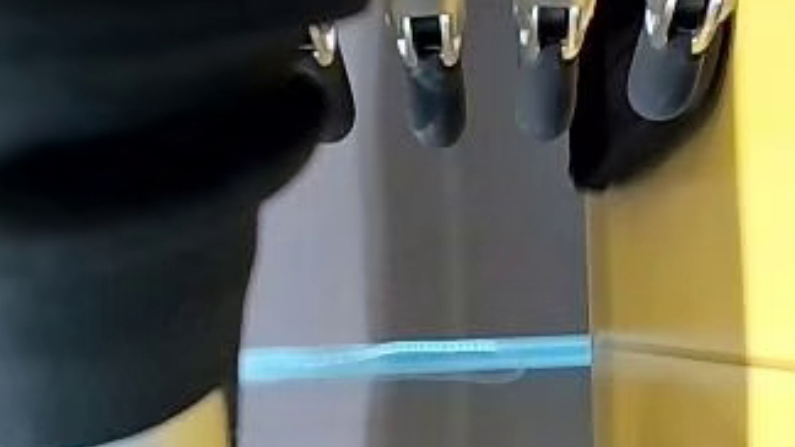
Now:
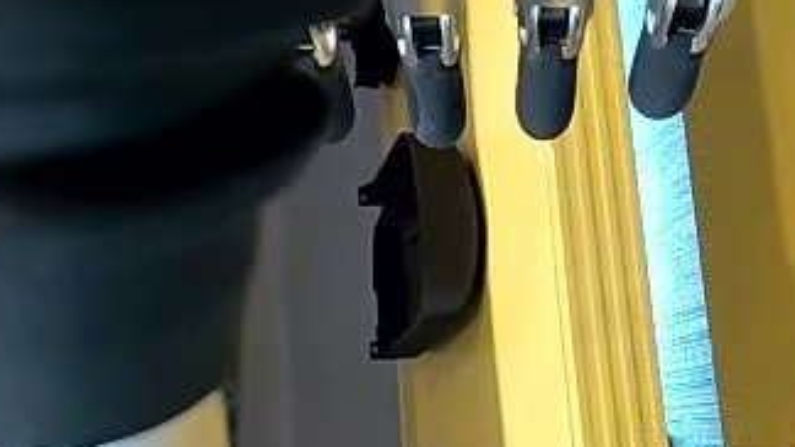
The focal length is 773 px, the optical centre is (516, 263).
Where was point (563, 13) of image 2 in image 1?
on the gripper
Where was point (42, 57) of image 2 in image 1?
on the gripper
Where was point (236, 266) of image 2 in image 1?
on the gripper
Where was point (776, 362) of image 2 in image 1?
out of view
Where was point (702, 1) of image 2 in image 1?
on the gripper
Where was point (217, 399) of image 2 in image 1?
on the gripper
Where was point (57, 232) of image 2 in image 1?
on the gripper
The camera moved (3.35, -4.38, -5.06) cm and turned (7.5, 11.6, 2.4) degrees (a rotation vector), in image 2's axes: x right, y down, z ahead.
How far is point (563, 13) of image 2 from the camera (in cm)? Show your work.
Match in image 1: it moves with the camera, so can't triangulate
Estimated depth ≈ 13.9 cm
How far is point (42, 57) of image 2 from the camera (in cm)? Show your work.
Match in image 1: it moves with the camera, so can't triangulate
Estimated depth ≈ 5.1 cm
